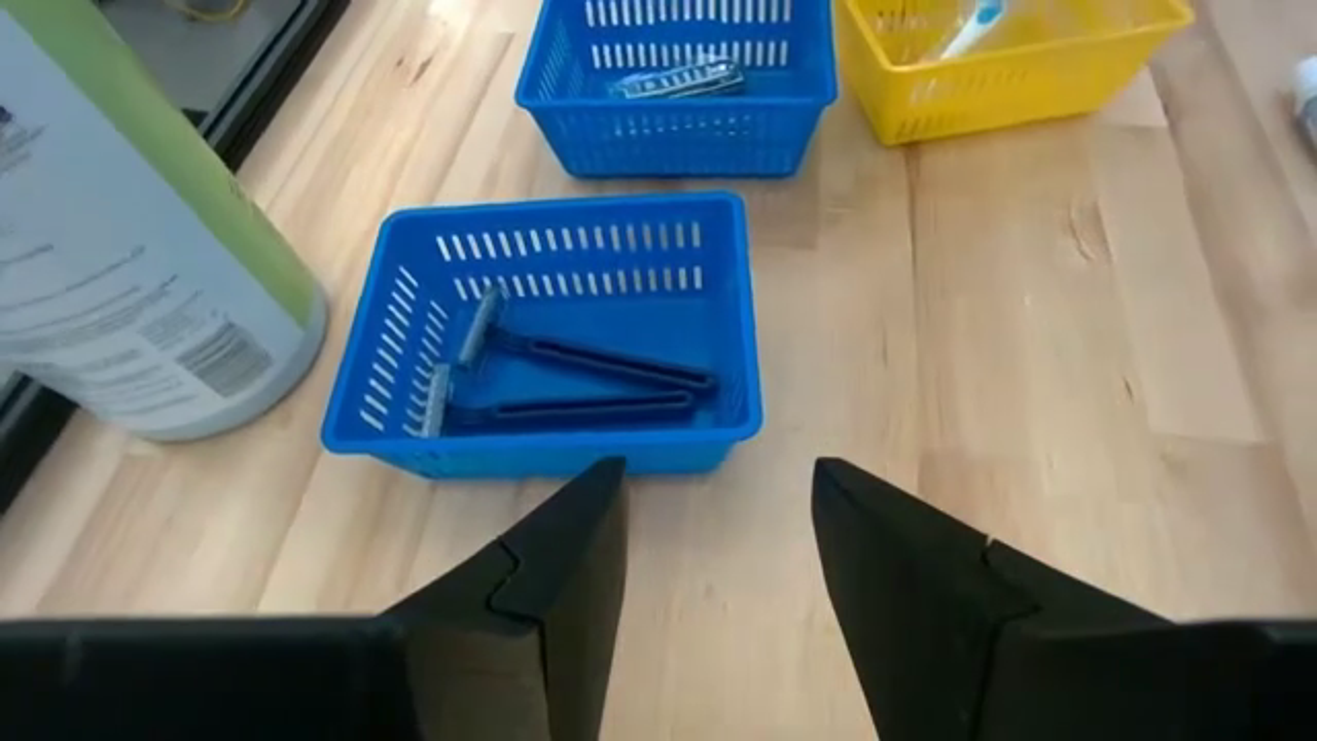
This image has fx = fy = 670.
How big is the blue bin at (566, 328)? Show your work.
Actual span ≈ 15.2 cm
Edges: (345, 344), (753, 331)
Span in the image = √((753 - 345)² + (344 - 331)²) = 408 px
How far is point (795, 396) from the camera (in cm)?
28.9
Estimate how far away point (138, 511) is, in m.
0.284
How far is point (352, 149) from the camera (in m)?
0.396
